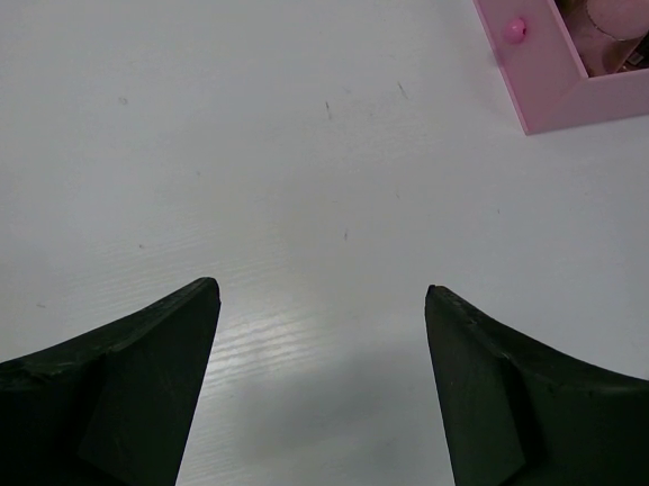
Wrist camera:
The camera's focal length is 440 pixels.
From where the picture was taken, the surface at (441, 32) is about 37.7 centimeters away.
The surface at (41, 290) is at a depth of 28.8 centimeters.
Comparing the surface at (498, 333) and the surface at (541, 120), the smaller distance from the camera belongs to the surface at (498, 333).
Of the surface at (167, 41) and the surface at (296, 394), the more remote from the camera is the surface at (167, 41).
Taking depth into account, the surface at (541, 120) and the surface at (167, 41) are 30.0 centimeters apart.
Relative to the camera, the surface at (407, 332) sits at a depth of 30.1 centimeters.
